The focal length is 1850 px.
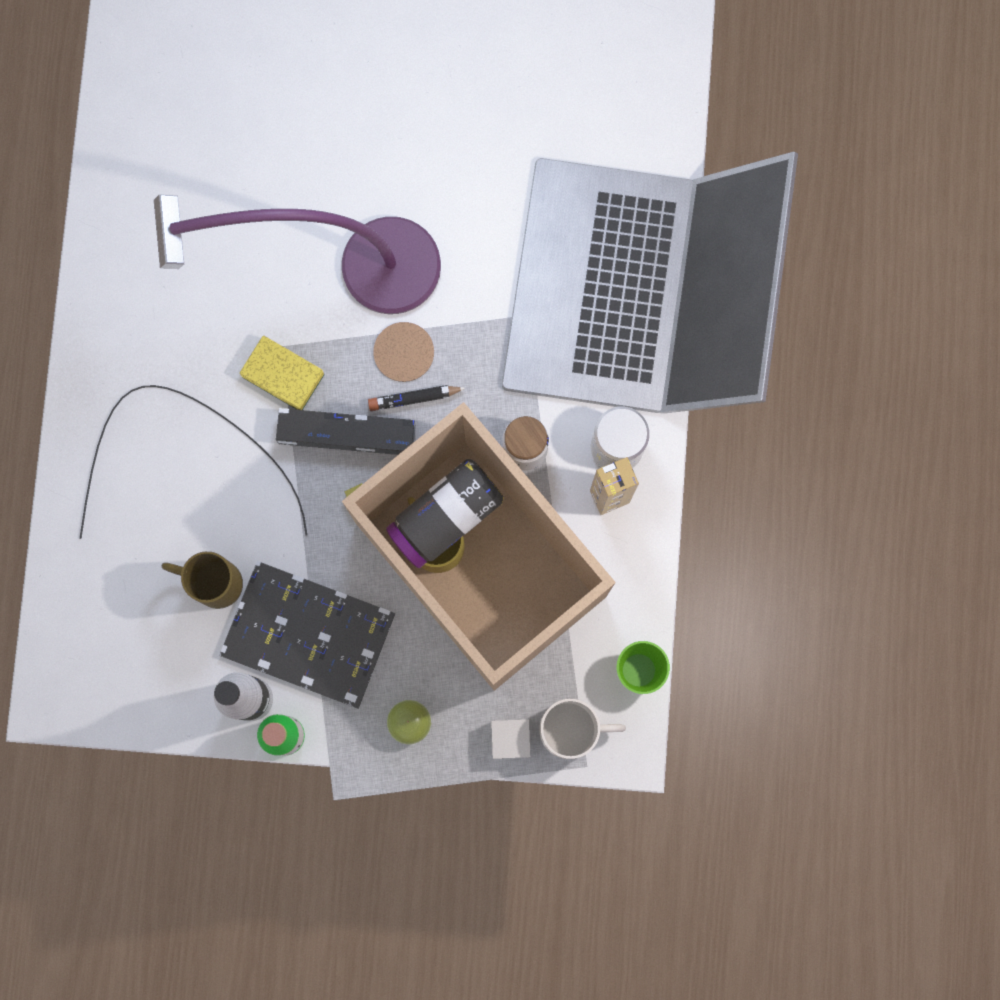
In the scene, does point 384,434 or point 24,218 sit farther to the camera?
point 24,218

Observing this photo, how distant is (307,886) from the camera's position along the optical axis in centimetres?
312.0

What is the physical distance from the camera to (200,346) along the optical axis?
2587 millimetres

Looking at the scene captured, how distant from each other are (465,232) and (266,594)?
58.1 cm

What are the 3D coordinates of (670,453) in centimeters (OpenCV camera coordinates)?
(23.7, -6.5, 256.5)

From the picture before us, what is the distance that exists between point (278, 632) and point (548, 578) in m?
0.376

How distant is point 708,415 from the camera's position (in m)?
3.231

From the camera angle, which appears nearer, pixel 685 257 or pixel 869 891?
pixel 685 257

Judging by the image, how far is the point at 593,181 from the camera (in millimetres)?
2607

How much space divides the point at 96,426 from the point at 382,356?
0.410 metres

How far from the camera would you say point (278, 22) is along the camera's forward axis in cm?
265.3

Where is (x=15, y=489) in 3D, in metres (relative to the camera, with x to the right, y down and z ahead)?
(-0.844, -0.018, 3.215)

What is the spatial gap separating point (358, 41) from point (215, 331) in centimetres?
46.8

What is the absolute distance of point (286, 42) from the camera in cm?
264.9

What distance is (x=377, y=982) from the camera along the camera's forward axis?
10.164ft

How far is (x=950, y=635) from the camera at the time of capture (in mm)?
3177

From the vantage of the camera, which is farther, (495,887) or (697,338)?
(495,887)
